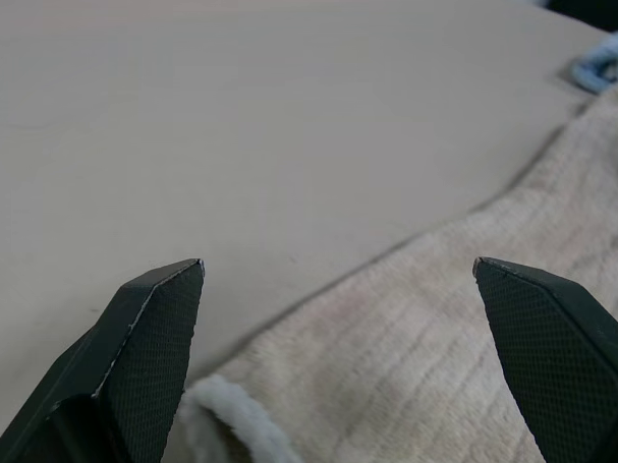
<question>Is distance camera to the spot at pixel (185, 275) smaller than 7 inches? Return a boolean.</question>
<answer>True</answer>
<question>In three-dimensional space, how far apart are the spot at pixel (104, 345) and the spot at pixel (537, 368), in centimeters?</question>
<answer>About 7.8 centimeters.</answer>
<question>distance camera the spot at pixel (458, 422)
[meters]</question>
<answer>0.135 meters.</answer>
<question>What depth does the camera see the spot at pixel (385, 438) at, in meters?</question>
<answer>Roughly 0.128 meters from the viewpoint.</answer>
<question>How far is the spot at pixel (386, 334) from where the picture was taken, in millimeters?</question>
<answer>Looks like 160 millimeters.</answer>
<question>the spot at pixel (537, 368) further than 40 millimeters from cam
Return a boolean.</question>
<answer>True</answer>
